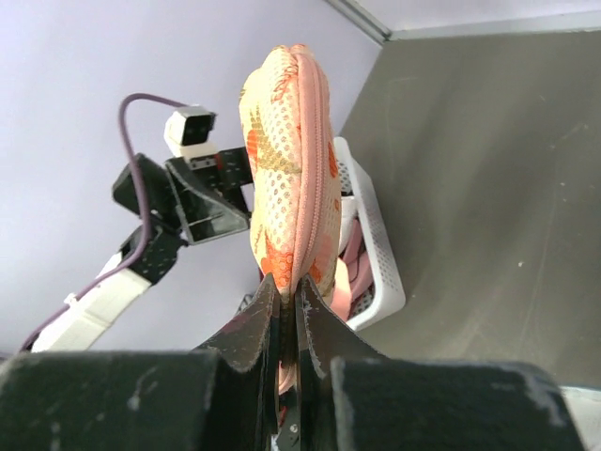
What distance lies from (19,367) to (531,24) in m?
0.70

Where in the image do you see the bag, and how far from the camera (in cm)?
(291, 160), 12.2 cm

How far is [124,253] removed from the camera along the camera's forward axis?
51.6cm

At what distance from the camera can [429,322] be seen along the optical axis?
530mm

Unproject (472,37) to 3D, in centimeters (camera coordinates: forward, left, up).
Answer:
(62.4, -29.6, 32.8)

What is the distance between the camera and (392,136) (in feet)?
2.33

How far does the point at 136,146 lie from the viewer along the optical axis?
0.75 meters

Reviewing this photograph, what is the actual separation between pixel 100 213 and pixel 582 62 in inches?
33.83

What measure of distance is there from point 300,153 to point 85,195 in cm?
76.4

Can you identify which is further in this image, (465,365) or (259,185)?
(259,185)

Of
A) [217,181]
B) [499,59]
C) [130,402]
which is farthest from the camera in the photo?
[499,59]

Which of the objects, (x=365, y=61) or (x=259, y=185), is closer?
(x=259, y=185)

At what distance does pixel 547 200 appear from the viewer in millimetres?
447

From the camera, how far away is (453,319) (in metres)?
0.50

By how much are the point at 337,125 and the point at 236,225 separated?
24.00 inches

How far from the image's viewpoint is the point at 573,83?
0.46 metres

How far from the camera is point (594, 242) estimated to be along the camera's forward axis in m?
0.40

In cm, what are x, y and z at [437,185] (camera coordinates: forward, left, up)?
(59.1, -22.0, 6.9)
